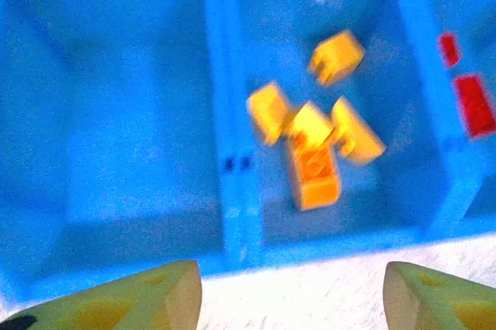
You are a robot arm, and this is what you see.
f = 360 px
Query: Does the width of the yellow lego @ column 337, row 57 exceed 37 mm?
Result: Yes
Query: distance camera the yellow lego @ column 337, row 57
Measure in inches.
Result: Around 13.9 in
